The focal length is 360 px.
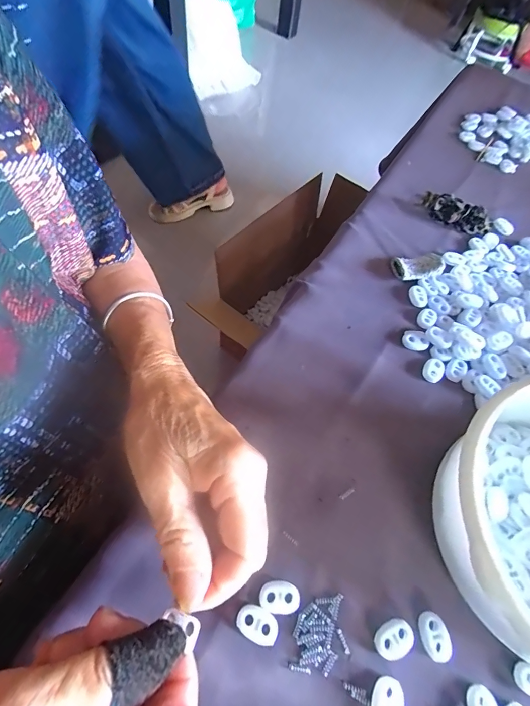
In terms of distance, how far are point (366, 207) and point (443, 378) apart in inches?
8.16

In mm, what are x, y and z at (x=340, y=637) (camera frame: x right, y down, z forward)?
(42, 159, 200)

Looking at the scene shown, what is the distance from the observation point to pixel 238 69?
1.448m

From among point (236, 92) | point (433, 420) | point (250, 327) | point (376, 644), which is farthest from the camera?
point (236, 92)

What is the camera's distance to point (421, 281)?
33.6 cm

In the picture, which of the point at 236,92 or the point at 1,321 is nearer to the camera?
the point at 1,321

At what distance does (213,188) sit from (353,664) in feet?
3.459

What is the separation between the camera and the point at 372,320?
313mm

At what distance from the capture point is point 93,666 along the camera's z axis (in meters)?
0.129

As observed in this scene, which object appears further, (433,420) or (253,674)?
(433,420)

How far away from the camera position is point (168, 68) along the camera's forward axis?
2.491ft

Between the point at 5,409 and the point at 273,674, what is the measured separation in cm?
19.6

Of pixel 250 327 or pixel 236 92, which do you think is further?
pixel 236 92

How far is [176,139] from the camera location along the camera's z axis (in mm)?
889

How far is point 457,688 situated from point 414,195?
0.429 metres

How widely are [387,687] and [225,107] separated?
191.8 centimetres

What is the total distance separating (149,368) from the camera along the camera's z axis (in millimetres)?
205

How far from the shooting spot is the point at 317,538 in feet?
0.738

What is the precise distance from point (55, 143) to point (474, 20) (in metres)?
2.229

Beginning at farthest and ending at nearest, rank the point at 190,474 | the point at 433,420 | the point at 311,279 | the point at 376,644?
1. the point at 311,279
2. the point at 433,420
3. the point at 376,644
4. the point at 190,474

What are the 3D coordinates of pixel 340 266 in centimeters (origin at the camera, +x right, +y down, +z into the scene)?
(7.2, -8.2, 34.2)

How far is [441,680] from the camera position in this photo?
0.641ft

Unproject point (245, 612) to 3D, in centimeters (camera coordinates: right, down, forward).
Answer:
(-1.1, 14.4, 19.8)
